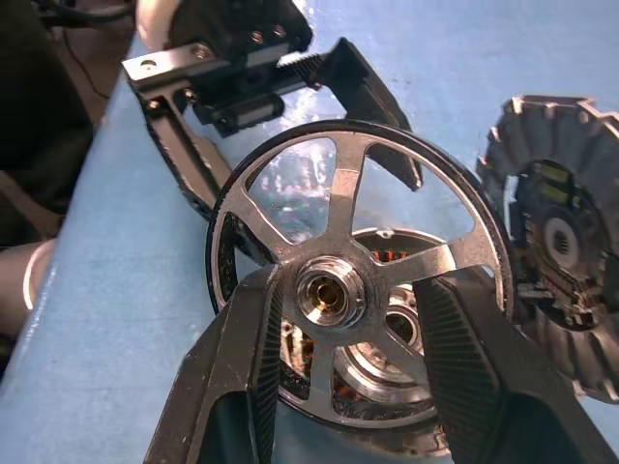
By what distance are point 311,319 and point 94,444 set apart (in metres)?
0.13

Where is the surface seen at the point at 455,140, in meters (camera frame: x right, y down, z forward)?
(0.101, -0.062, 0.254)

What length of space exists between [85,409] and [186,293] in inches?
2.64

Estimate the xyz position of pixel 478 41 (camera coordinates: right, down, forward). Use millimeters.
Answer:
(145, -161, 315)

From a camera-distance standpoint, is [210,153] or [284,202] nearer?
[210,153]

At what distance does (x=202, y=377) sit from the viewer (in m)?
0.06

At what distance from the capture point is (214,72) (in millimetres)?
143

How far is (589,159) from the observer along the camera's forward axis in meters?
0.09

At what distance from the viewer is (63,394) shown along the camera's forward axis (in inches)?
6.91

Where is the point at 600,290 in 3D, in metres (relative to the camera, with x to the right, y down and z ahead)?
(0.079, 0.015, 0.100)

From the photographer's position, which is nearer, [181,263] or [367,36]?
[181,263]

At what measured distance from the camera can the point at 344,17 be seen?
33.8 cm

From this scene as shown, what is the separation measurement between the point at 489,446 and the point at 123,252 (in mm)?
202

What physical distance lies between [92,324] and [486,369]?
0.626 feet

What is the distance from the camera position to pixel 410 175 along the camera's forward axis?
159 mm

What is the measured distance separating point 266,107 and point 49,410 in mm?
168

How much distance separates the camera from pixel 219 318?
0.237ft

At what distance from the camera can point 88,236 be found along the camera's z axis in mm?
220

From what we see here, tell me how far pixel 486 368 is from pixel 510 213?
0.292 ft

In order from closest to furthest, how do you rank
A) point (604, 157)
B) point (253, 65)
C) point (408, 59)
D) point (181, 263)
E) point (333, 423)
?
point (604, 157) → point (333, 423) → point (253, 65) → point (181, 263) → point (408, 59)

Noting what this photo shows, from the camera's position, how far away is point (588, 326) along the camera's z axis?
104 mm

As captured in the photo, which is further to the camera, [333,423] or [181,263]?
[181,263]

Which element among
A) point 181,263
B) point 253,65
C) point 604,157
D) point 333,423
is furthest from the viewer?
point 181,263
